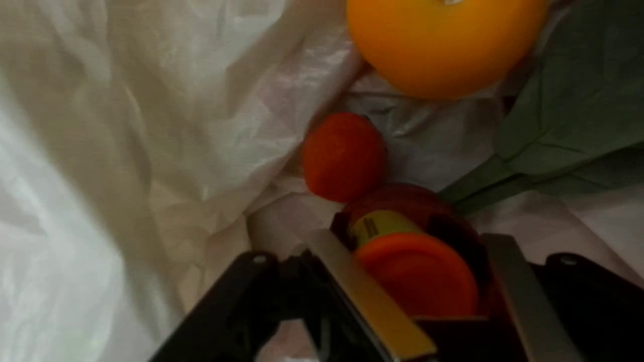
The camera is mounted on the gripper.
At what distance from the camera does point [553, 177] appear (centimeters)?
17.2
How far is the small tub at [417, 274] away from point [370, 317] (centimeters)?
3.0
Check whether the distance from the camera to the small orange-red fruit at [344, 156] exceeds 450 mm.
No.
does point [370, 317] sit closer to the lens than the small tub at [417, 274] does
Yes.
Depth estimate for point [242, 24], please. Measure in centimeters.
16.9
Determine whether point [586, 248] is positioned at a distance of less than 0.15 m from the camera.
No.
